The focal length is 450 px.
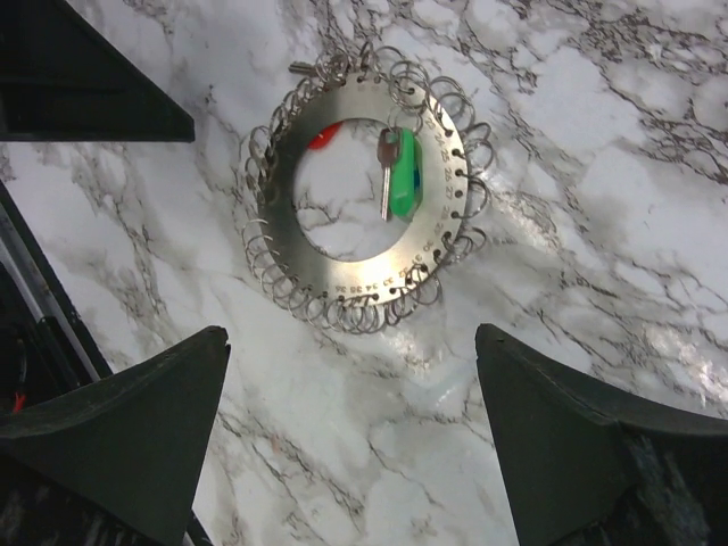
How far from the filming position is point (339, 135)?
28.2 cm

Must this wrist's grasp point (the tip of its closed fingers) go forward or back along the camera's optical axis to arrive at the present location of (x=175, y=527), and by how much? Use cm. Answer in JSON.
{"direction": "back", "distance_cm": 4.0}

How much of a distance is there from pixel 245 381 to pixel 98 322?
0.513 ft

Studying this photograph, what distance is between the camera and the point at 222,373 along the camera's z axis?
14.5 cm

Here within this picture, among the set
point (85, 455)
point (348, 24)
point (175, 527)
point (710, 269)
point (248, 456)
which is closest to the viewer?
point (85, 455)

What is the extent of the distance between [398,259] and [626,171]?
12.5 centimetres

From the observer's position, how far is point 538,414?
9.5 centimetres

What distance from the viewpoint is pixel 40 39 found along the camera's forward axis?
0.187 metres

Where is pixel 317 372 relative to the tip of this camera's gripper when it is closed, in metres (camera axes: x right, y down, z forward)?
(-0.025, 0.042, 0.133)

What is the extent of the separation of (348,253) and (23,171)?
353 millimetres

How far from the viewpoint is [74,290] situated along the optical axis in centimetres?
38.0

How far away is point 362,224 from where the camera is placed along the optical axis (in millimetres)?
273

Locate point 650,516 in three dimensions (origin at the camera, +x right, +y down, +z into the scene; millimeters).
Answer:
(39, 34, 61)

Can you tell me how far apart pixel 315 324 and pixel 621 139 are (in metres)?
0.197

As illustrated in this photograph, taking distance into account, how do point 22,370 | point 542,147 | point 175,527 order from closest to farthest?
point 175,527, point 542,147, point 22,370

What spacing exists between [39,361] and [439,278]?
360 mm

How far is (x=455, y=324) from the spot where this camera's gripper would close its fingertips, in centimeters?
11.4

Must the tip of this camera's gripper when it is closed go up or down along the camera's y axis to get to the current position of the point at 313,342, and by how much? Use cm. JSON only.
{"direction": "down", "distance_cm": 2.3}

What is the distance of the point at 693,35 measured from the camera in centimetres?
20.7

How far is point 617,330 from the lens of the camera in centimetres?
21.6

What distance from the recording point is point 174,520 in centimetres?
10.8

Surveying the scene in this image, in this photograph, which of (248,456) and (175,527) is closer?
(175,527)

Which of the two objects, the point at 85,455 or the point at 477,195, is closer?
the point at 85,455

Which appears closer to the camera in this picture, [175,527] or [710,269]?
[175,527]

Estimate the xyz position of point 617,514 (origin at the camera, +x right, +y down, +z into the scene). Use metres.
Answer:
(0.038, 0.036, 0.067)

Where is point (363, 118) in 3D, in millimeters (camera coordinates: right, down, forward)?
(-2, -96, 274)

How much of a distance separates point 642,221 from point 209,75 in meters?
0.298
